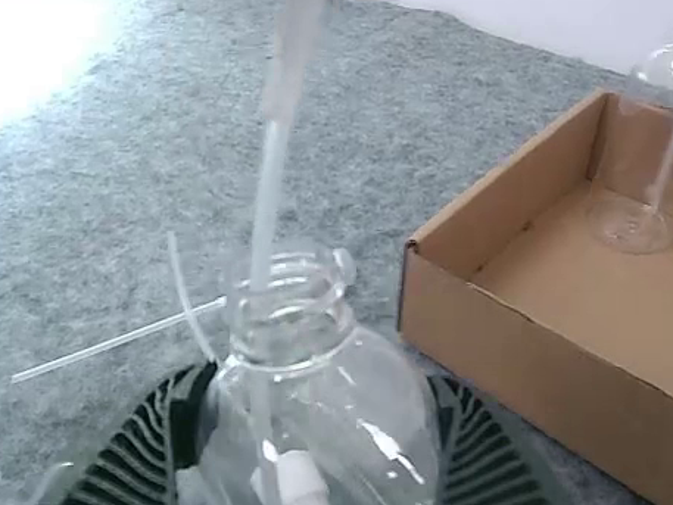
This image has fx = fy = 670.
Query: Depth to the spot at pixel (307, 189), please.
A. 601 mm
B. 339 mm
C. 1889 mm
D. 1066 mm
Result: B
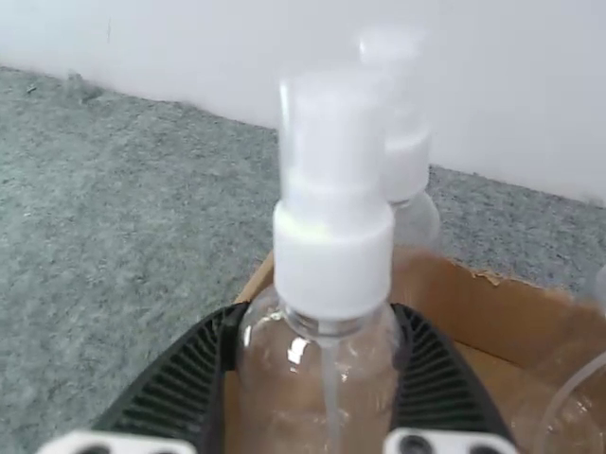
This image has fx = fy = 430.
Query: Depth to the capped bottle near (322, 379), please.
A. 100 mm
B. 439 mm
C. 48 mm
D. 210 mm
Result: A
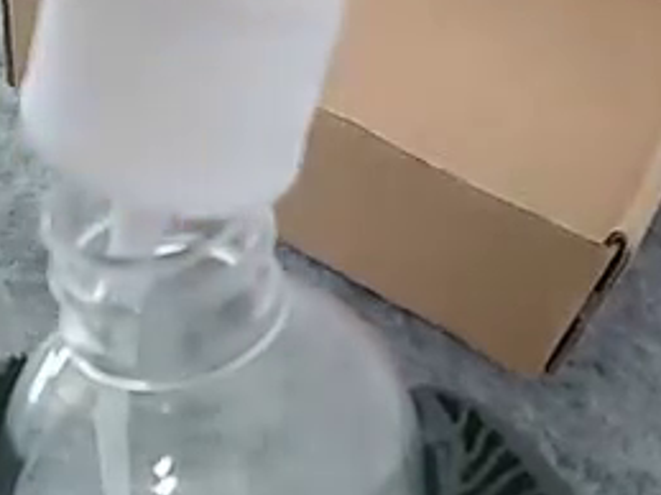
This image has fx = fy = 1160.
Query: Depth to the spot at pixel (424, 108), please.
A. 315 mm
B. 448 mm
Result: A
